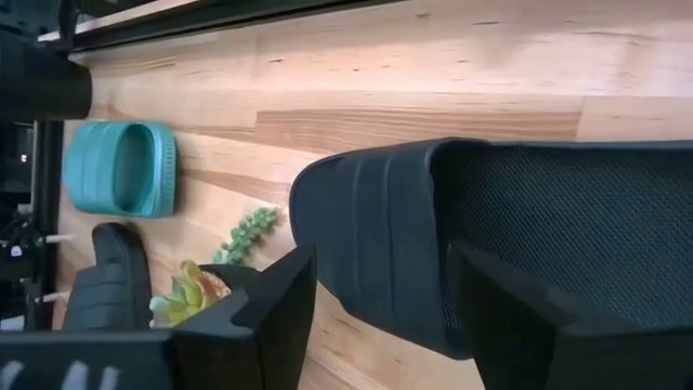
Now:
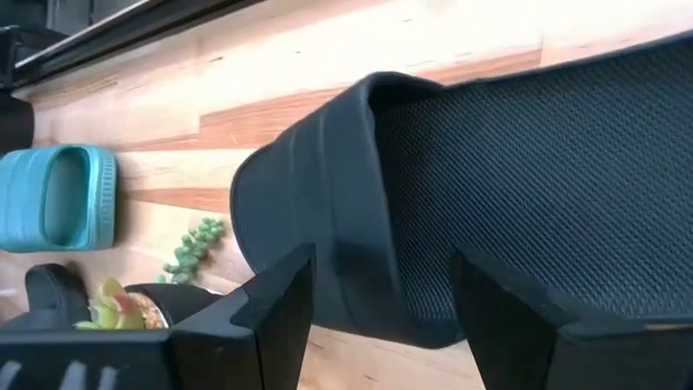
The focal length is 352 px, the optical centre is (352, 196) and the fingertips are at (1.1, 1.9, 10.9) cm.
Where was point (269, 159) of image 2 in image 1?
[331, 176]
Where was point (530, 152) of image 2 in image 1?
[560, 209]
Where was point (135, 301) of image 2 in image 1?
[210, 281]
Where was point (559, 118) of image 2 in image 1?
[586, 187]
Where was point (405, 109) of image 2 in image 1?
[456, 157]
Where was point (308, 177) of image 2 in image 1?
[371, 213]
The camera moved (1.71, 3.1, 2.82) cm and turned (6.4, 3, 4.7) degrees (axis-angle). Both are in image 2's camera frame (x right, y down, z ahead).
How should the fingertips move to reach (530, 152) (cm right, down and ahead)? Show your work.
In image 1: (560, 209)
Lens distortion: small
With the camera's turn undone = (560, 209) rotated by (-6.4, -3, -4.7) degrees = (539, 232)
Parallax in y = 232 - 152 = 80 px
Pixels from centre = 232 - 196 = 36 px
Depth = (focal length * move down - pixels from centre * move ahead) / parallax = (352 * 3.1 - 36 * 2.82) / 80 = (1091.2 - 101.52) / 80 = 989.68 / 80 = 12.4 cm
Right of the camera = (x - centre x) * depth / focal length = (530 - 352) * 12.4 / 352 = 6.3 cm
Down from the camera = (y - centre y) * depth / focal length = (152 - 196) * 12.4 / 352 = -1.6 cm
From the fingertips = (right, down, depth) - fingertips = (6.3, -1.6, 12.4) - (1.1, 1.9, 10.9) = (5.2, -3.5, 1.5) cm
Is that point where the fingertips would close? no
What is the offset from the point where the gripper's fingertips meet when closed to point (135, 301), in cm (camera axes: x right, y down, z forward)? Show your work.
In image 1: (210, 281)
Lens distortion: small
With the camera's turn undone = (210, 281) rotated by (-6.4, -3, -4.7) degrees = (192, 339)
Parallax in x = 192 - 135 = 57 px
Pixels from centre = 192 - 352 = -160 px
Depth = (focal length * move right - pixels from centre * move ahead) / parallax = (352 * 1.71 - (-160) * 2.82) / 57 = (601.92 - (-451.2)) / 57 = 1053.12 / 57 = 18.5 cm
Right of the camera ~ -11.6 cm
Down from the camera ~ 5.6 cm
From the fingertips = (right, down, depth) - fingertips = (-11.6, 5.6, 18.5) - (1.1, 1.9, 10.9) = (-12.7, 3.7, 7.6) cm
Is that point where the fingertips would close? no
